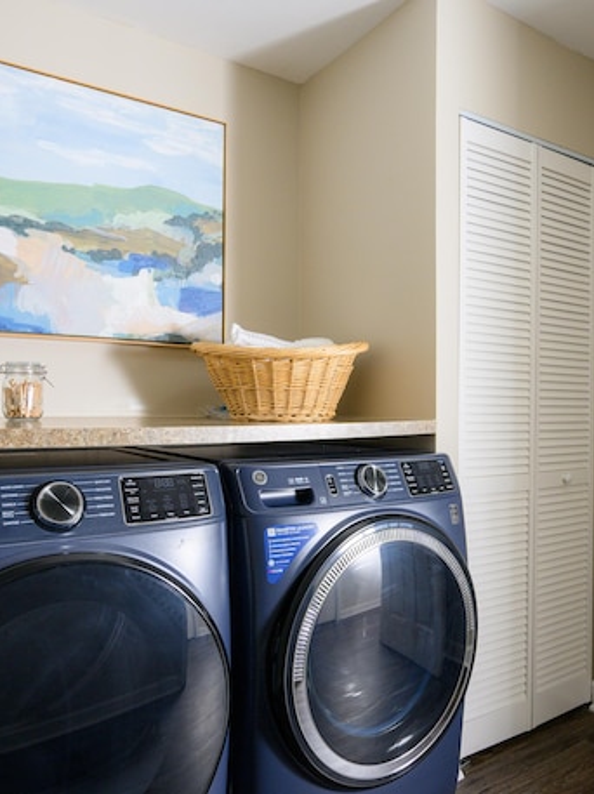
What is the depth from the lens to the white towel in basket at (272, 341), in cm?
176.6
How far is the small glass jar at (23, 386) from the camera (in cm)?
156.8
